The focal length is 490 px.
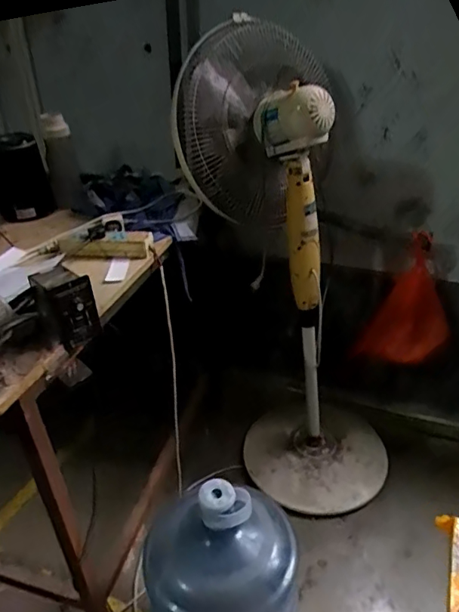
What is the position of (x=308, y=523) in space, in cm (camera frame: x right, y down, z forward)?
(19.2, 53.1, 119.6)

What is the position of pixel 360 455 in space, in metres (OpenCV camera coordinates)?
(0.345, 0.395, 1.291)

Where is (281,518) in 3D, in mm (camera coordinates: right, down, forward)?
(91, 368, 849)

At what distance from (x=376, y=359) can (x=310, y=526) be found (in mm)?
524

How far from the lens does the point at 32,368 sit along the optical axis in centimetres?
65.5

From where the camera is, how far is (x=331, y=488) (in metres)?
1.230

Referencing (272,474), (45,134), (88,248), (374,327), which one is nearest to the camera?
(88,248)

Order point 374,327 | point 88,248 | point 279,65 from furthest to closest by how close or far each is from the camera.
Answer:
point 374,327
point 279,65
point 88,248

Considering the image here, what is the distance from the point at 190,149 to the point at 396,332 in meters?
0.802

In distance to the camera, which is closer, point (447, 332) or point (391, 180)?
point (391, 180)

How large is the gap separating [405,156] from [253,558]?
0.936 metres

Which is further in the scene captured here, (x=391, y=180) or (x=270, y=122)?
(x=391, y=180)

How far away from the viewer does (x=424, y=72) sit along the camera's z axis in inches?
42.65

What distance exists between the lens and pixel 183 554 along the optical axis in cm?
81.9

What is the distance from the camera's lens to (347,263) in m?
1.285

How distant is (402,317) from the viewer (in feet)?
4.526

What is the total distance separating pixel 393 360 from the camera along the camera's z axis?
57.20 inches

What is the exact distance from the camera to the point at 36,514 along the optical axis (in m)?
1.221

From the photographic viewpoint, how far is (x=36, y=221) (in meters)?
1.138

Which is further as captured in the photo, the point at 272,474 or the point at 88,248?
the point at 272,474

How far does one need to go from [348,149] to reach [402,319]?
0.500 metres

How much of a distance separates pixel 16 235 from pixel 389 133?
882 mm

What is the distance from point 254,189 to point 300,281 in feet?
0.728
